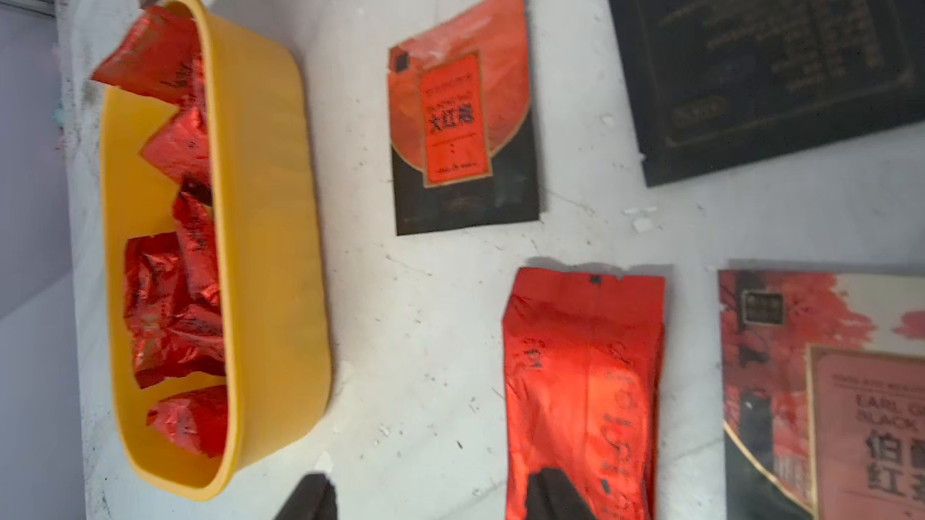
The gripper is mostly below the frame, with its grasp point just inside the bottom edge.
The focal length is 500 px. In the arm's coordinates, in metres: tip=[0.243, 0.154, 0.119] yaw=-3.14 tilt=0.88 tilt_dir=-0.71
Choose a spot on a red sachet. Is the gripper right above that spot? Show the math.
Red sachet: at (585, 388)
Going straight down, the gripper lands at: (615, 398)
Gap right in the picture ≈ -0.010 m
Gap up in the picture ≈ 0.002 m
Picture right, in the arm's axes = (cos(yaw), sin(yaw)) = (cos(-3.14), sin(-3.14)) = (-1.000, -0.002)
Picture up, in the arm's axes = (-sin(yaw), cos(yaw)) = (0.002, -1.000)
Move = gap right × picture right + gap up × picture up = -0.010 × (-1.000, -0.002) + 0.002 × (0.002, -1.000) = (0.010, -0.002) m
Goal = tip + move = (0.243, 0.154) + (0.010, -0.002) = (0.253, 0.152) m
Length of the move = √(0.010² + (-0.002)²) = 0.010 m
Lined up (within 0.02 m)? 0.010 < 0.02, so yes
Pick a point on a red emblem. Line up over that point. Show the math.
Red emblem: at (916, 434)
Going straight down, the gripper lands at: (615, 398)
Gap right in the picture ≈ 0.069 m
Gap up in the picture ≈ 0.003 m
Picture right, in the arm's axes = (cos(yaw), sin(yaw)) = (cos(-3.14), sin(-3.14)) = (-1.000, -0.002)
Picture up, in the arm's axes = (-sin(yaw), cos(yaw)) = (0.002, -1.000)
Move = gap right × picture right + gap up × picture up = 0.069 × (-1.000, -0.002) + 0.003 × (0.002, -1.000) = (-0.069, -0.003) m
Goal = tip + move = (0.243, 0.154) + (-0.069, -0.003) = (0.174, 0.151) m
Length of the move = √((-0.069)² + (-0.003)²) = 0.069 m
Already lined up (within 0.02 m)? 0.069 ≥ 0.02, so no
